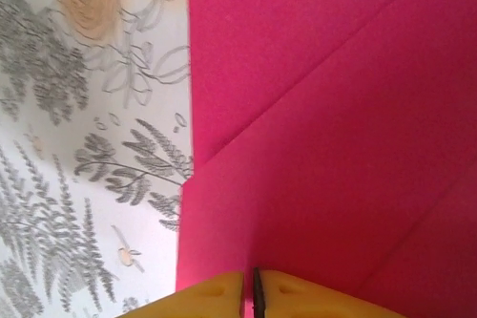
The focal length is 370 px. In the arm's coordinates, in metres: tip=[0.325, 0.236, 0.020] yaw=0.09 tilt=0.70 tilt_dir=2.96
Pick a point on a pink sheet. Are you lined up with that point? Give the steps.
Pink sheet: at (389, 183)
Going straight down, the gripper lands at: (272, 270)
Gap right in the picture ≈ 0.029 m
Gap up in the picture ≈ 0.032 m
Picture right, in the arm's axes = (cos(yaw), sin(yaw)) = (cos(0.09), sin(0.09)) = (0.996, 0.090)
Picture up, in the arm's axes = (-sin(yaw), cos(yaw)) = (-0.090, 0.996)
Move = gap right × picture right + gap up × picture up = 0.029 × (0.996, 0.090) + 0.032 × (-0.090, 0.996) = (0.026, 0.034) m
New position = tip + move = (0.325, 0.236) + (0.026, 0.034) = (0.351, 0.270) m
Distance to move = √(0.026² + 0.034²) = 0.043 m
Lined up (within 0.02 m)? 0.043 ≥ 0.02, so no
